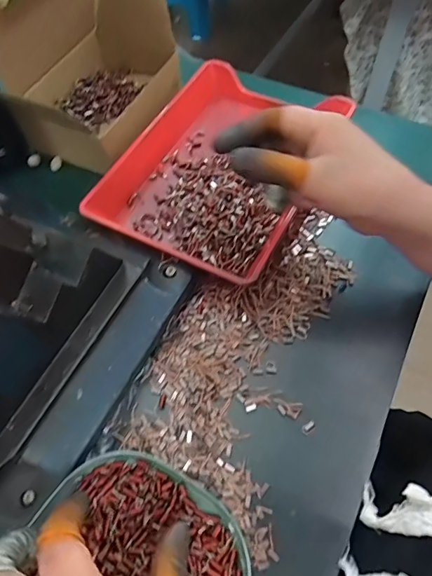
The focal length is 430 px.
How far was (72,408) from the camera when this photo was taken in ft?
0.982

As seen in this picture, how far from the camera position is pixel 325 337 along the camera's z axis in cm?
36.9

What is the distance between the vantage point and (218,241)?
376mm

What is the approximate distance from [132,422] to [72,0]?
16.54 inches

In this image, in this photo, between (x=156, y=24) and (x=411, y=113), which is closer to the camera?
(x=156, y=24)

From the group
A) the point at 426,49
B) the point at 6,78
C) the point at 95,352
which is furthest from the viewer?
the point at 426,49

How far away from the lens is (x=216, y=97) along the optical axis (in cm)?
47.9

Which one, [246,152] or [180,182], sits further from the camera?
[180,182]

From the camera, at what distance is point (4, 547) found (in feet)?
0.695

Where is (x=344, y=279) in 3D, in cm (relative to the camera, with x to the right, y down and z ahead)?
(11.1, -0.8, 36.6)

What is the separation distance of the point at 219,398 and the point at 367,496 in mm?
117

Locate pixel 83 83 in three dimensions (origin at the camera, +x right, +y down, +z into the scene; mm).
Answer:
(-149, -230, 478)

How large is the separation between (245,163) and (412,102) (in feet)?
2.792

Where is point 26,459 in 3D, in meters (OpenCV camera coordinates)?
(-0.126, 0.114, 0.282)

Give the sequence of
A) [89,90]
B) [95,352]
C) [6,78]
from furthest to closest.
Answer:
[89,90]
[6,78]
[95,352]

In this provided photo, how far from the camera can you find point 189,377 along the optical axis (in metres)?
0.329

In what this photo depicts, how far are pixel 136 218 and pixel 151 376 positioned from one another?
0.157 metres

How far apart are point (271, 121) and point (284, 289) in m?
0.137

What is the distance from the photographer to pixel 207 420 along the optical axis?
31.1cm

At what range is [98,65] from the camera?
1.661ft

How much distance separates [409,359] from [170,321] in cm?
90.0

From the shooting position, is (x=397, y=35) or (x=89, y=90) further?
(x=397, y=35)

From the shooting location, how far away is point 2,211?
255mm
